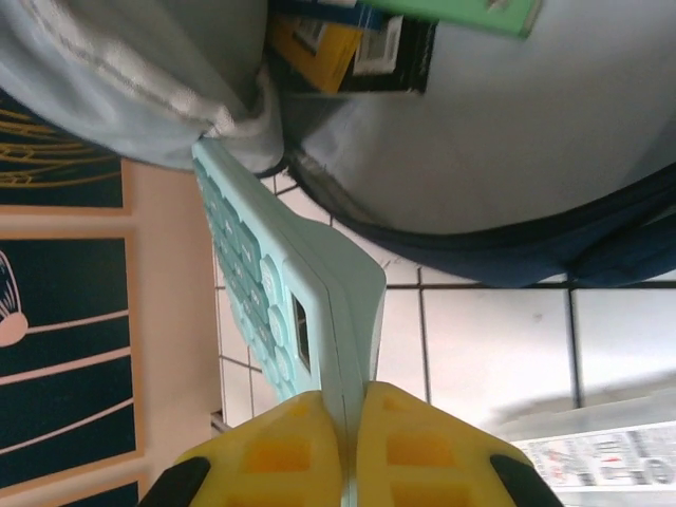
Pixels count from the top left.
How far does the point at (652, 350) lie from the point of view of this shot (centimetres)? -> 17.6 centimetres.
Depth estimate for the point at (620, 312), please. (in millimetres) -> 186 millimetres.
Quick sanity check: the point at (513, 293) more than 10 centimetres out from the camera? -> Yes.
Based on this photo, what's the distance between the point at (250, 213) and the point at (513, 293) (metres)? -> 0.167 metres.
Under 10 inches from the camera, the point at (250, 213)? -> Yes.
